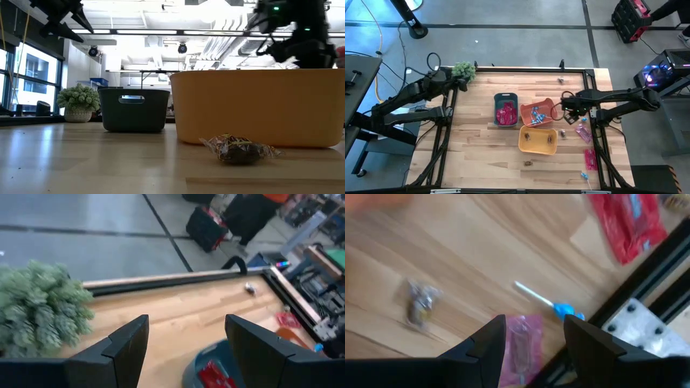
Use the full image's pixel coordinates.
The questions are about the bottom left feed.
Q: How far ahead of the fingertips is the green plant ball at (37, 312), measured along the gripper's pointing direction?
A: It's 10.0 centimeters.
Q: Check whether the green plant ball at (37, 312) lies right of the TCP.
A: no
